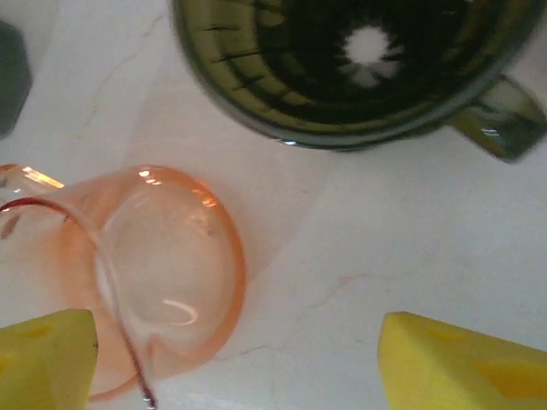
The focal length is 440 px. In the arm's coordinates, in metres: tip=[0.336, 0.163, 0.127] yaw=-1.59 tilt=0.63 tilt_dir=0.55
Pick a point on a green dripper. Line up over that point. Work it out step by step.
Green dripper: at (245, 31)
Going straight down, the gripper lands at: (327, 261)
Error right in the picture ≈ -0.018 m
Error up in the picture ≈ 0.087 m
Picture right, in the arm's axes = (cos(yaw), sin(yaw)) = (cos(-1.59), sin(-1.59)) = (-0.019, -1.000)
Picture up, in the arm's axes = (-sin(yaw), cos(yaw)) = (1.000, -0.019)
Move = error right * picture right + error up * picture up = -0.018 * (-0.019, -1.000) + 0.087 * (1.000, -0.019) = (0.087, 0.016) m
Goal = tip + move = (0.336, 0.163) + (0.087, 0.016) = (0.423, 0.179) m
Length of the move = sqrt(0.087^2 + 0.016^2) = 0.088 m
Lined up before the move (within 0.02 m)? 0.088 >= 0.02, so no
